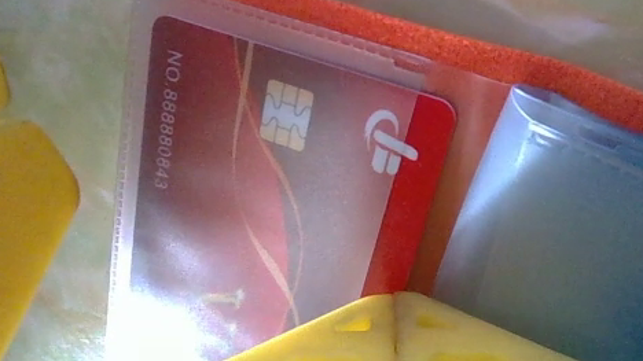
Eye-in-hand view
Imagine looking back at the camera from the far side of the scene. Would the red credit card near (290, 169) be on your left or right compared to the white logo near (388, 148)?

Right.

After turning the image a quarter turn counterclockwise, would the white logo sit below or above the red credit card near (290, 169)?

Above.

